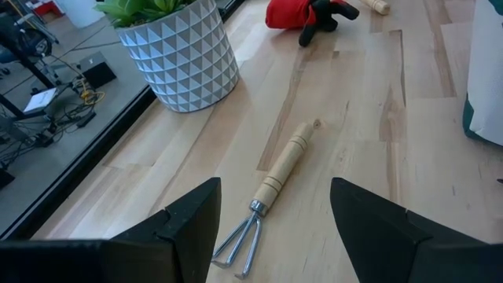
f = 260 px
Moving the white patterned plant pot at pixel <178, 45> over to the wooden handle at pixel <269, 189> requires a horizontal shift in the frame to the right.
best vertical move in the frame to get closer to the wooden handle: down
